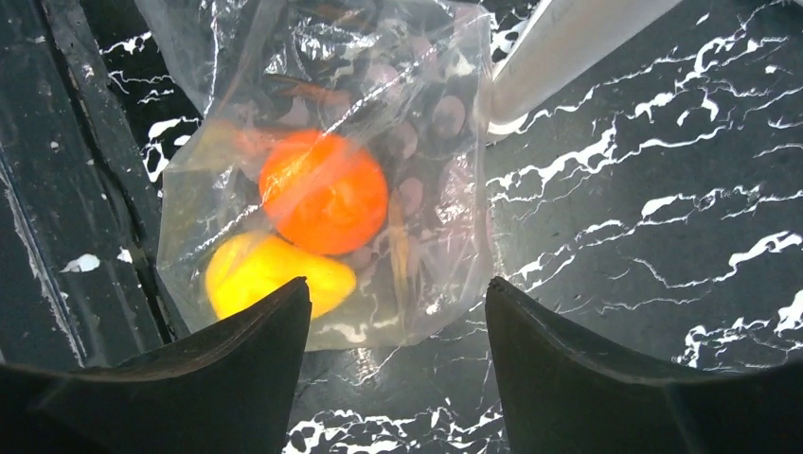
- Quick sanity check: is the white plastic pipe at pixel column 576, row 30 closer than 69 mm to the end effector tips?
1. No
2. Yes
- 1
